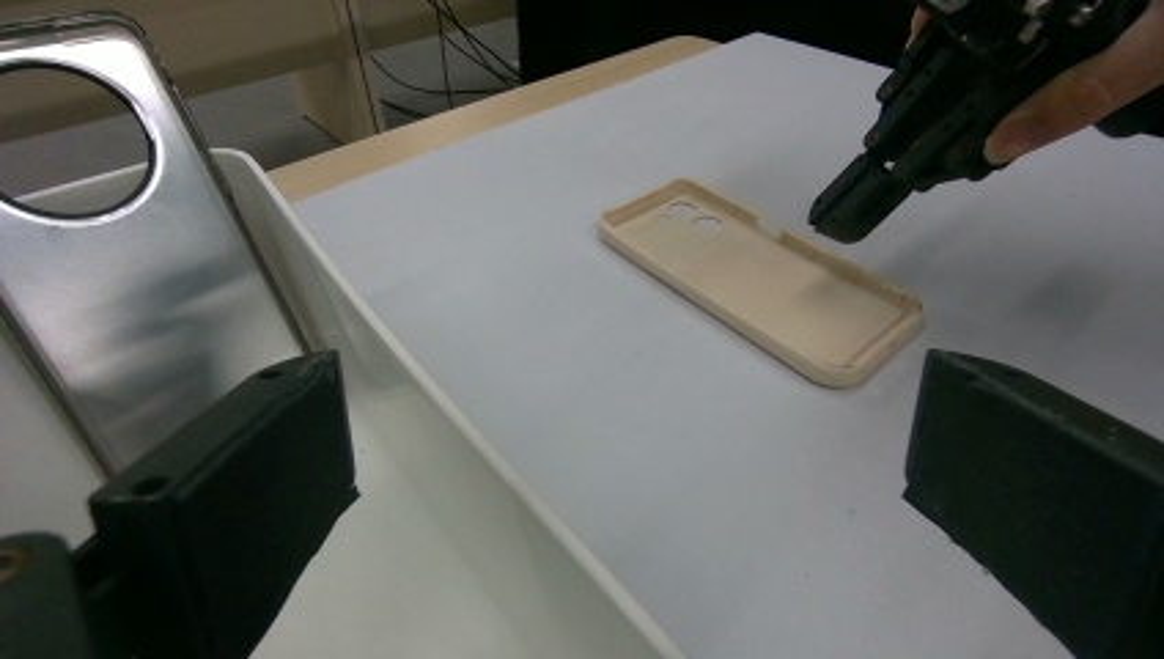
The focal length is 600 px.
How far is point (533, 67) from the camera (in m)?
1.55
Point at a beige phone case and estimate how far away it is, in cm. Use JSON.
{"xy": [770, 281], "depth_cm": 32.5}
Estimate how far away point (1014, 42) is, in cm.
22.0
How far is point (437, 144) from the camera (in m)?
0.49
